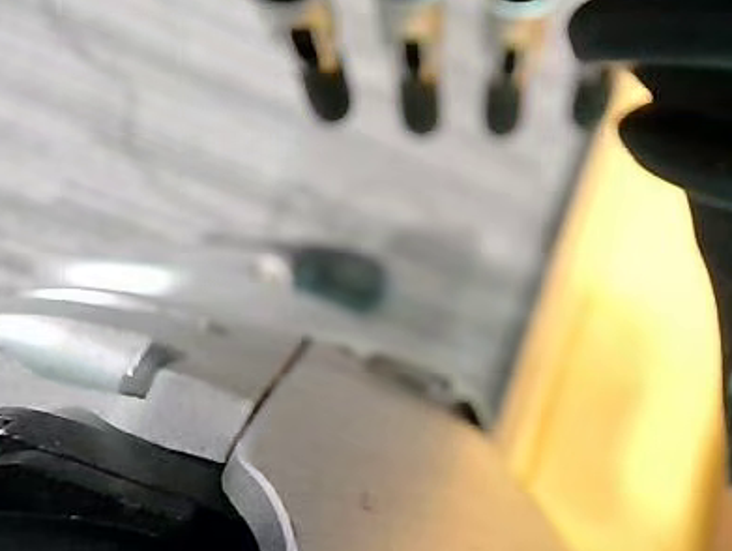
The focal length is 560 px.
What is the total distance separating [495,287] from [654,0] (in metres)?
0.571

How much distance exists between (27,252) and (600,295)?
0.477m

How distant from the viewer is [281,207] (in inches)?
22.46

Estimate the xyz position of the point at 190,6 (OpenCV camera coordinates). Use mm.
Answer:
(-165, -256, 548)

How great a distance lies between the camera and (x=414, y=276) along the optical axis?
0.598 metres

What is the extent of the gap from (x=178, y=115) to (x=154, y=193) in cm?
7.7

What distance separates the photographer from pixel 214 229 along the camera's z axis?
1.818ft

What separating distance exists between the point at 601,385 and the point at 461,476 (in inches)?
13.14

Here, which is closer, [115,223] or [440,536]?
[440,536]

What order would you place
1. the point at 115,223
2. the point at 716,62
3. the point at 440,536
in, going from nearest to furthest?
the point at 716,62, the point at 440,536, the point at 115,223

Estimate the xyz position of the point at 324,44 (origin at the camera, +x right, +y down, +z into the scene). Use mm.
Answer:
(-11, -64, 154)

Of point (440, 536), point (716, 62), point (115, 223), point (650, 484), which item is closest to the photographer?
point (716, 62)

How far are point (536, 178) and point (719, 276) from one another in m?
0.581

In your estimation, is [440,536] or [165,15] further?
[165,15]

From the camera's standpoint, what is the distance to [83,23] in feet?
1.745

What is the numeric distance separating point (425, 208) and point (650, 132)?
53.9 cm

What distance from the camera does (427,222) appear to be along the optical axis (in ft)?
1.974

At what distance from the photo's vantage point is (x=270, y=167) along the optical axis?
0.568 meters

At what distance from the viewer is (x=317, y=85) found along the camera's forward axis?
16.9 centimetres

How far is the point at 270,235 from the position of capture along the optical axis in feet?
1.860

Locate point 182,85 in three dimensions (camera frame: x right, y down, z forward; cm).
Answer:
(-17.0, -17.9, 54.7)

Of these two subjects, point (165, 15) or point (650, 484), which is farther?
point (165, 15)

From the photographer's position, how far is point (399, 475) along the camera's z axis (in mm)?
115
